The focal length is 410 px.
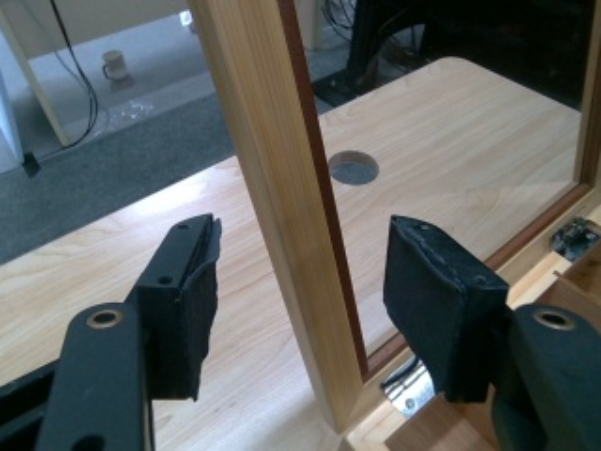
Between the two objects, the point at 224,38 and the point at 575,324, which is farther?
the point at 224,38

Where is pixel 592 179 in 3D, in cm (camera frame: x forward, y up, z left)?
(25.6, 2.7, -17.2)

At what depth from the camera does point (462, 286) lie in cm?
7.6

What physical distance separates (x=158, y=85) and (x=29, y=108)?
1.757 ft

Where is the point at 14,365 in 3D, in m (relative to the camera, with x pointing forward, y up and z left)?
(0.263, -0.096, 0.197)

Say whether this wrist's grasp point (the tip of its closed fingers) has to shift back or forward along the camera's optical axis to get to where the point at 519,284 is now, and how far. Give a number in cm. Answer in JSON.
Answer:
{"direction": "forward", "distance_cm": 11.6}

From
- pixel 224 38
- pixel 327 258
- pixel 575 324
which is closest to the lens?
pixel 575 324

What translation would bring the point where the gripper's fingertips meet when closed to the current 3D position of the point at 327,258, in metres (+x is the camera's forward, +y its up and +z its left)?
(0.026, -0.004, -0.009)

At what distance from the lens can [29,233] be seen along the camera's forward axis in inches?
45.75

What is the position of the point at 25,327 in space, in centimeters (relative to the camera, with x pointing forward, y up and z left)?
(28.1, -7.5, 20.1)

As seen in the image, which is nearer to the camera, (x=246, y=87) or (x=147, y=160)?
(x=246, y=87)

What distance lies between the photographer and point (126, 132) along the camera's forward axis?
1489 millimetres

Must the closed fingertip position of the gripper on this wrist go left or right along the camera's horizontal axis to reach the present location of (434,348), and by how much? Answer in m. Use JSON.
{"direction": "right", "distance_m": 0.027}

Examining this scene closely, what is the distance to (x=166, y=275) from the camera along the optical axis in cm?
7.5

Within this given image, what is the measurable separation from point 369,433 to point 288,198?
0.117 m

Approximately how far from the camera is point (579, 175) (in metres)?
0.255

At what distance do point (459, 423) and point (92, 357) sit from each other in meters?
0.246

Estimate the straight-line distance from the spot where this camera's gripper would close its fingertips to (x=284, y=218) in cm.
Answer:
1.6

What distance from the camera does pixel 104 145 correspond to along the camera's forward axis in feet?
4.717

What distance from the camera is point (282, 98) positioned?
114 mm

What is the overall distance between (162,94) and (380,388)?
1.711m

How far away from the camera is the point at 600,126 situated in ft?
0.785

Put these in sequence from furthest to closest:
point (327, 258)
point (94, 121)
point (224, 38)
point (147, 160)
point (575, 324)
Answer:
point (94, 121), point (147, 160), point (327, 258), point (224, 38), point (575, 324)

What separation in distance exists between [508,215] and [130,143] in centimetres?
144.8

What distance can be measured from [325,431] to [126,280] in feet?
0.600

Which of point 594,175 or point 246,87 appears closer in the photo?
point 246,87

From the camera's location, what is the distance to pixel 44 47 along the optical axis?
119.4 centimetres
